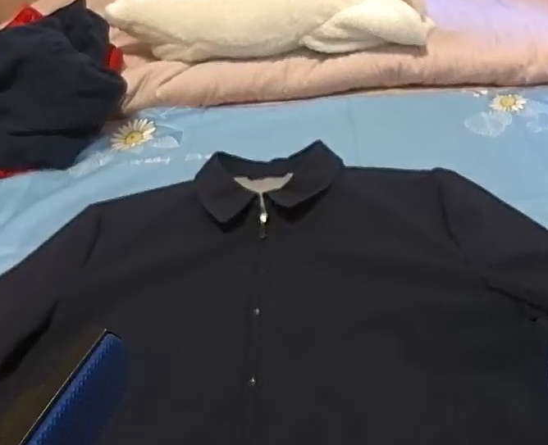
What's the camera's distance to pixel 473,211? Around 48.2 cm.
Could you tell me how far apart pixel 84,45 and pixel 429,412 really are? Around 73.5 cm.
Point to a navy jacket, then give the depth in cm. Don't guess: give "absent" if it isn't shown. 342,364, 37.6 cm
